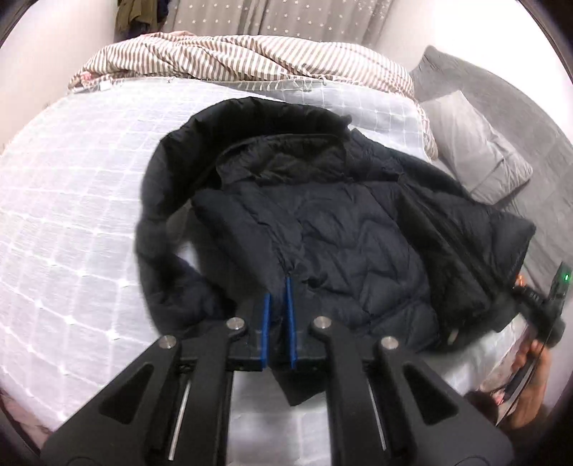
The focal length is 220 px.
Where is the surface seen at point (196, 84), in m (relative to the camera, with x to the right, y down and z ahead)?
(-0.274, -0.483, 0.580)

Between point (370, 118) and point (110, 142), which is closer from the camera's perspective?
point (110, 142)

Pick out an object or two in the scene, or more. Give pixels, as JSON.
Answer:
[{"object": "black puffer jacket", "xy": [322, 229]}, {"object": "bed", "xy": [72, 214]}]

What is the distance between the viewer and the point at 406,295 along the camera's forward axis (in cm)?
17.0

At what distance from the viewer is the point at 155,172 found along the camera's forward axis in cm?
15.2

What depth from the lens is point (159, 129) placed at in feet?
1.26

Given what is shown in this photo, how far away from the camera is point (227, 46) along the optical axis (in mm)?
534

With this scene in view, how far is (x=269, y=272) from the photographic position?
13.1 centimetres

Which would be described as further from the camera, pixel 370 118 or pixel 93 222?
pixel 370 118

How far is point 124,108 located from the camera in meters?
0.42

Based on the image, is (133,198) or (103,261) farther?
(133,198)

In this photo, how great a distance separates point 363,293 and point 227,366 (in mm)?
131

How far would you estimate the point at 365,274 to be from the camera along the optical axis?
17.2 cm

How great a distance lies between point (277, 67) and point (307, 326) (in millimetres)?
735

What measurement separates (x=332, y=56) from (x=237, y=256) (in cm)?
81.9

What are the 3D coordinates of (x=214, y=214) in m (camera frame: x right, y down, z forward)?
(-0.046, -0.011, 0.155)

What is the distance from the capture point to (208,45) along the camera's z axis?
0.53 m

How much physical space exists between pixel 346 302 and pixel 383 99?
2.265ft
